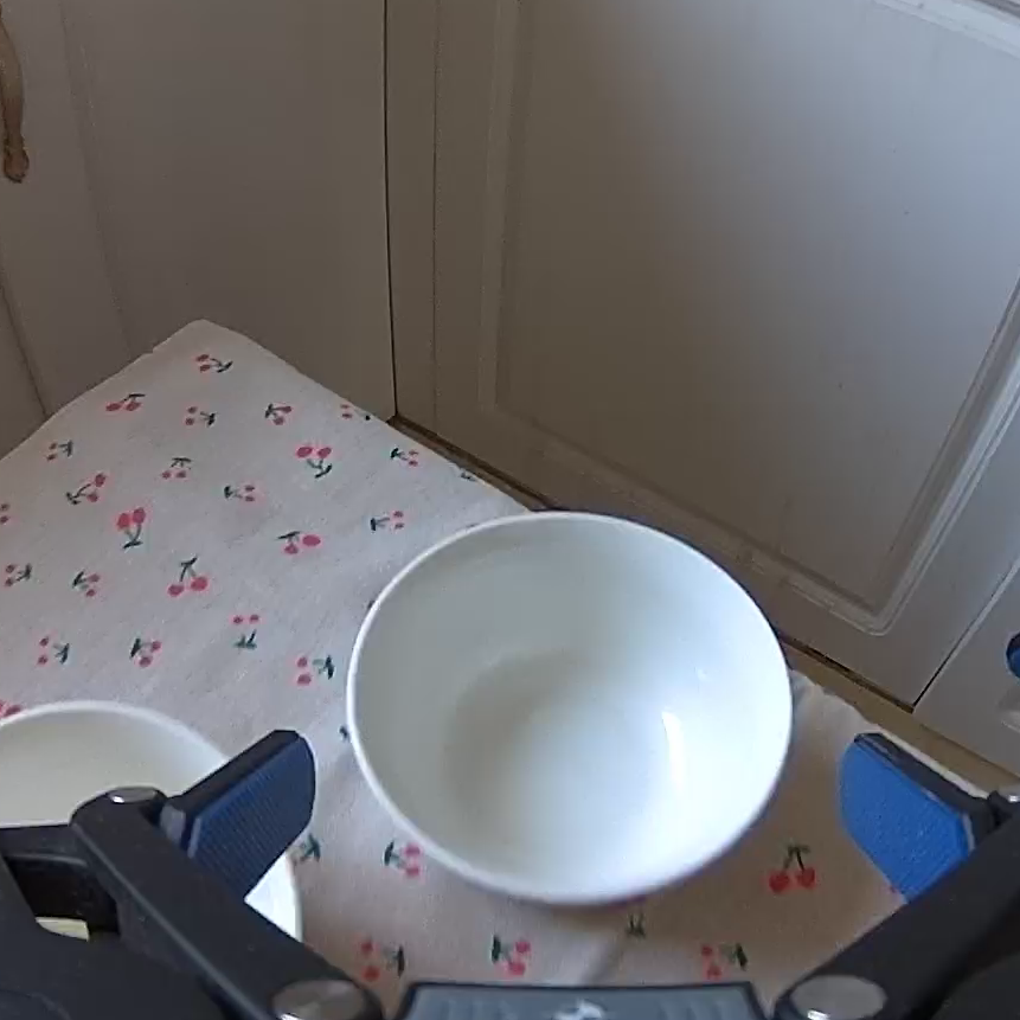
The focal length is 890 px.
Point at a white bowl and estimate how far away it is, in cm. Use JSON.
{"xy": [565, 698], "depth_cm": 26.7}
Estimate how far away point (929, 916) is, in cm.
6.8
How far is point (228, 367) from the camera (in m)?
0.35
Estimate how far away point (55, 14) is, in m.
0.40
